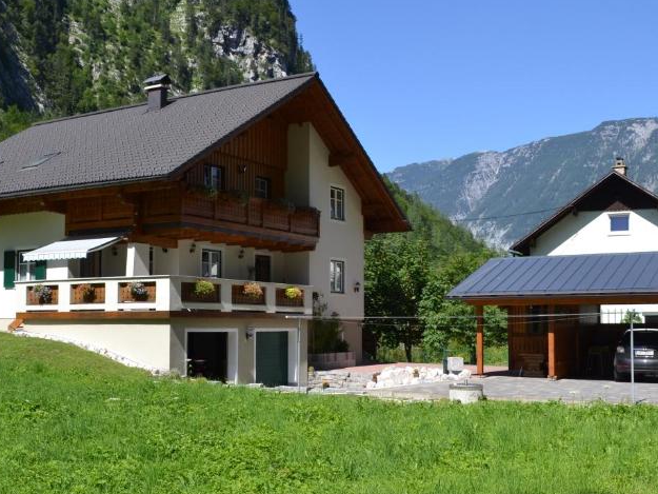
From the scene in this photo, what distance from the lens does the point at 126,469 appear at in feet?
31.9

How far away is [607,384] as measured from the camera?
24363 millimetres

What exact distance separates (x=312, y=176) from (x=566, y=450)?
74.7 ft

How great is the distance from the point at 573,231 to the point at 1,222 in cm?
2601

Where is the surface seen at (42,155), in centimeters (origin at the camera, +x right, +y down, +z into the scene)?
(-1065, -340, 3258)

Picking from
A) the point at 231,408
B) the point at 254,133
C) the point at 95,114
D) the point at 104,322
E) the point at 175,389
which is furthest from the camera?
the point at 95,114

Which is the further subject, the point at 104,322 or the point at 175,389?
the point at 104,322

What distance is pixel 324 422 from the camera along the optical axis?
1371cm

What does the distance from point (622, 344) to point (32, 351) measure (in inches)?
683

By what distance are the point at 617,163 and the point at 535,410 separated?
28.9m

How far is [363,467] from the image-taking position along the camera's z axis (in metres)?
10.3

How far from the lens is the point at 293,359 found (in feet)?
95.5

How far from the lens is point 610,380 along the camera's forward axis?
2629 cm

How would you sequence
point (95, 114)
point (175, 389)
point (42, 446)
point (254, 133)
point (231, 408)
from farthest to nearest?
point (95, 114) → point (254, 133) → point (175, 389) → point (231, 408) → point (42, 446)

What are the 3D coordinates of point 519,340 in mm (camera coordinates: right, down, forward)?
(6513, 3201, 29200)

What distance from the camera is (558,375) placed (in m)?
27.2

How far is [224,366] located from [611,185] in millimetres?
22133

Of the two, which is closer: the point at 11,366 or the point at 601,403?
the point at 601,403

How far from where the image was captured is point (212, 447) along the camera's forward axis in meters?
11.3

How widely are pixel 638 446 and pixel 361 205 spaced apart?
84.9 ft

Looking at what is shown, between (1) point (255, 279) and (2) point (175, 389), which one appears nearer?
(2) point (175, 389)

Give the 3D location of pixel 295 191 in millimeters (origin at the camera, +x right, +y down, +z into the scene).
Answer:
(-1284, -2135, 33224)

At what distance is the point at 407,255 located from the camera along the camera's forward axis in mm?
43807
